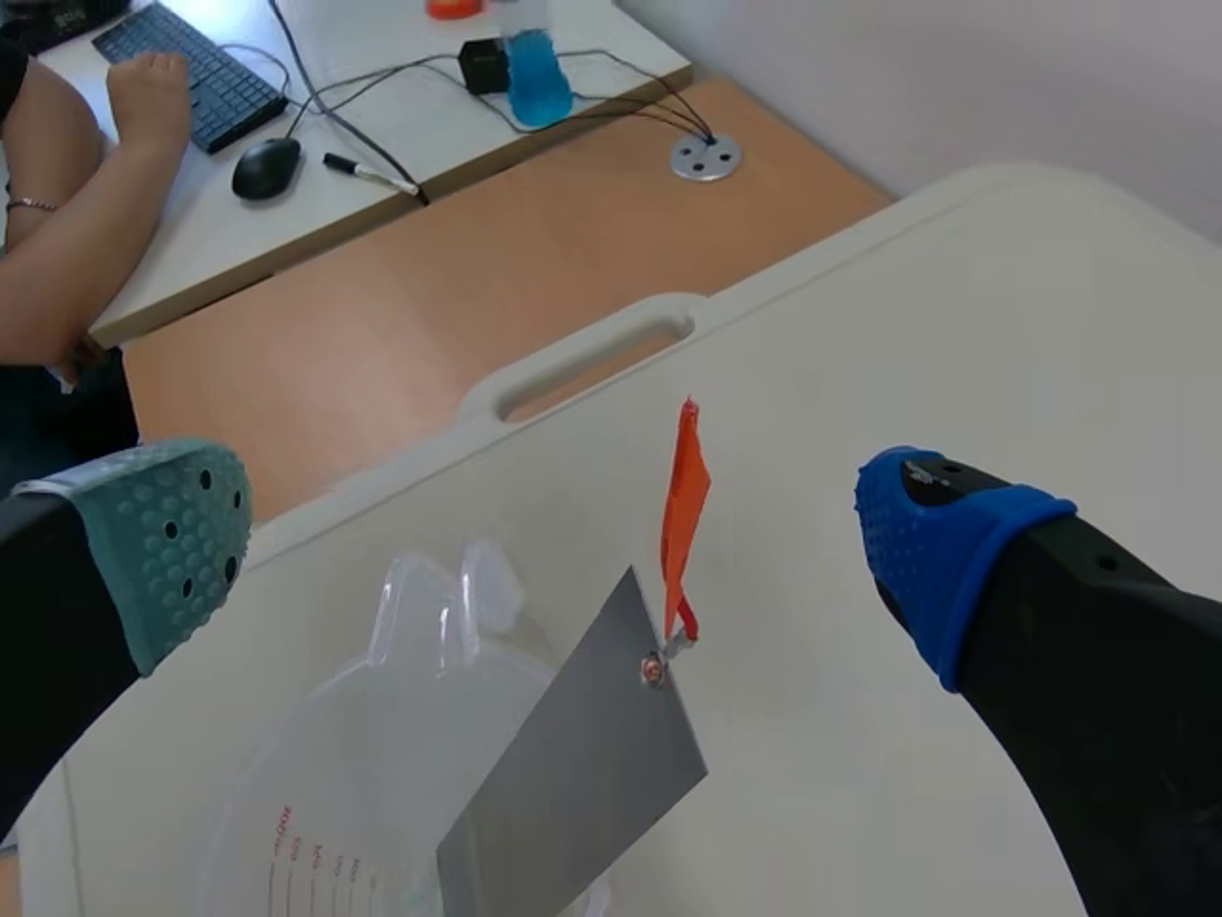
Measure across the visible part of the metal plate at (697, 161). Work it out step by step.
Real span ≈ 7.2 cm
Opposite edges: (671, 158), (741, 158)
Span in the image = 741 − 671 = 70 px
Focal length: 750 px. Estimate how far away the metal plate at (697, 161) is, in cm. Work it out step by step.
Depth = focal length × real span ÷ span in the image = 750 × 7.2 ÷ 70 = 77.1 cm
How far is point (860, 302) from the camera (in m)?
0.343
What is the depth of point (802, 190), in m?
0.718
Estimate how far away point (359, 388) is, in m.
0.656
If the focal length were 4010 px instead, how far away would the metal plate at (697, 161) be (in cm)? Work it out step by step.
Depth = focal length × real span ÷ span in the image = 4010 × 7.2 ÷ 70 = 412.5 cm
